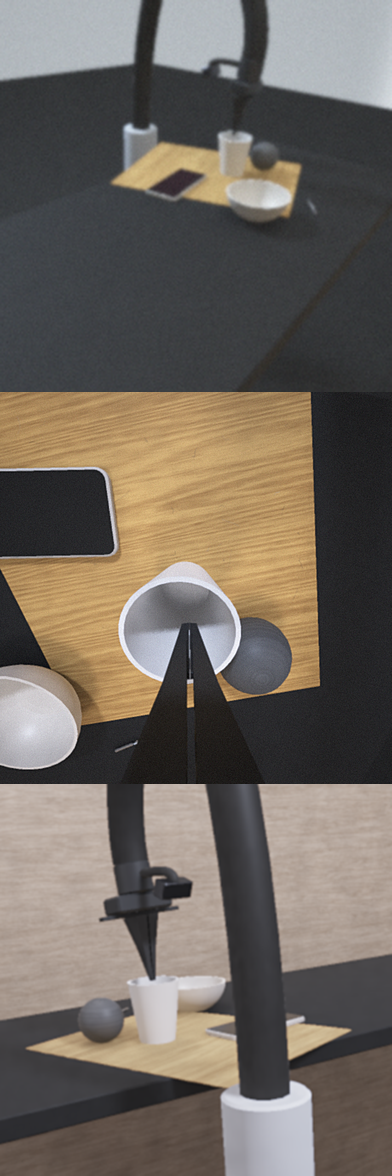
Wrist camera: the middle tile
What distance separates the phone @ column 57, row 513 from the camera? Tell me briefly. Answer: The depth is 0.186 meters.
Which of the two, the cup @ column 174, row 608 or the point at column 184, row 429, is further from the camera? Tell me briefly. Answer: Looks like the cup @ column 174, row 608.
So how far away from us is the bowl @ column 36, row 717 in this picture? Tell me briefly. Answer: That's 0.260 meters.
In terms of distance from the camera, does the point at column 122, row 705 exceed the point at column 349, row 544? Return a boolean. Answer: true
